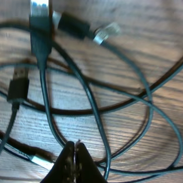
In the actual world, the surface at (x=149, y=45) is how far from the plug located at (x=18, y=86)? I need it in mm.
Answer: 105 mm
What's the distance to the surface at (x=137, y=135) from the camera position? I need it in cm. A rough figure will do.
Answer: 17 cm
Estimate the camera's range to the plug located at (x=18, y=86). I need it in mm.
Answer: 116 mm
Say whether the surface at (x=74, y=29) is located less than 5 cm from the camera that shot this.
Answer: nope
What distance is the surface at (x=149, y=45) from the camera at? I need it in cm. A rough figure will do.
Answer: 13 cm
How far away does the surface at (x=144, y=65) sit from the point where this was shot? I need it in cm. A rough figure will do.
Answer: 14 cm
